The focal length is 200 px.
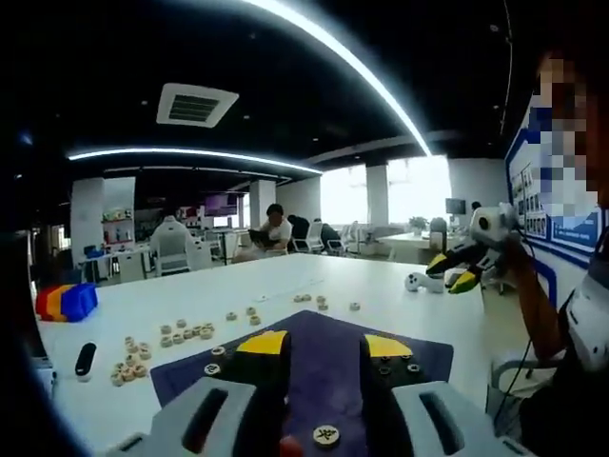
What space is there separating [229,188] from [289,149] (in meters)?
2.885

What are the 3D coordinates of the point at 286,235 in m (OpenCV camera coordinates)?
(-0.420, -0.122, 2.593)

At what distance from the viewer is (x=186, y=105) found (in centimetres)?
150.4

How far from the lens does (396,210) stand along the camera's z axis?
4.759 meters

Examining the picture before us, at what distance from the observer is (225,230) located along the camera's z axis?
3107 millimetres

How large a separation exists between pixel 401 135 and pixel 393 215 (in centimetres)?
204.6

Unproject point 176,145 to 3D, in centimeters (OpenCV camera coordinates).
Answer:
(-266.4, -186.4, 269.4)

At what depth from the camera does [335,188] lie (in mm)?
5719

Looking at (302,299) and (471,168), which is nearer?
(302,299)

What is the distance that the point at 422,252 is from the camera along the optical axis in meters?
2.915

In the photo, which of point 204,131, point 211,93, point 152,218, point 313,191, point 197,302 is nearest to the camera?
point 197,302

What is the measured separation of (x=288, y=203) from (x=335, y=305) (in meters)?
6.524

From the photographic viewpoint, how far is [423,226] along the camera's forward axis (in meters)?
2.996

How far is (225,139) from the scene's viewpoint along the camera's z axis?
309.1 centimetres

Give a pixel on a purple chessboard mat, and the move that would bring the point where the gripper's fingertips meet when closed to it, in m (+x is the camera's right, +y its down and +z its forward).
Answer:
[319,386], offset (0.003, 0.146, 0.106)

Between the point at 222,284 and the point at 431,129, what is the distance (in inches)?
162.75

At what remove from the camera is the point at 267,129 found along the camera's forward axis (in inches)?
118.92

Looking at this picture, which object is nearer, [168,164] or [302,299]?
[302,299]
